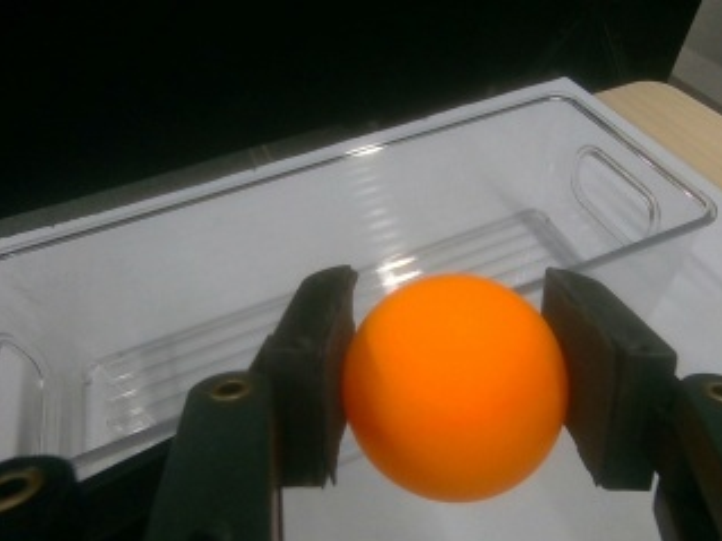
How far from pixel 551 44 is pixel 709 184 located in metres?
1.049

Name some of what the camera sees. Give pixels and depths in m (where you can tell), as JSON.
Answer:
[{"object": "orange ball", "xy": [456, 383]}, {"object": "bin", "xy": [297, 243], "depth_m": 0.235}]

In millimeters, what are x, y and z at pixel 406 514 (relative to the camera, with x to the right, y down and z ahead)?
(17, 91, 181)

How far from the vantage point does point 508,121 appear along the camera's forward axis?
22.6 cm

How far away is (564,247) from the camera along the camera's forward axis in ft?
0.839

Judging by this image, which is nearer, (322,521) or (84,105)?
(322,521)

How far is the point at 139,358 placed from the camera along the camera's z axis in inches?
9.37

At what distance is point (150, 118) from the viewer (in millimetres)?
994

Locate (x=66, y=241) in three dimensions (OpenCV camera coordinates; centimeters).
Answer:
(-11.0, -1.1, 19.4)

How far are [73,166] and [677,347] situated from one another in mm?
1110

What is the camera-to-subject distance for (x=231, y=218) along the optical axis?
21.2 centimetres

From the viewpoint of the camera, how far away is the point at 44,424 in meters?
0.196

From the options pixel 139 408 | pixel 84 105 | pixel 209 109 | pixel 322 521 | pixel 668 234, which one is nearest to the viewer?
pixel 668 234

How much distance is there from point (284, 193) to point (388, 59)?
3.125 ft

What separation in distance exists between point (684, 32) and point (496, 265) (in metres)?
1.157

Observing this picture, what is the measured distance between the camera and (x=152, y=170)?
1102mm

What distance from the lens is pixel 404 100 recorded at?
114.9cm

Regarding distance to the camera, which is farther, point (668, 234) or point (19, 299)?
point (19, 299)
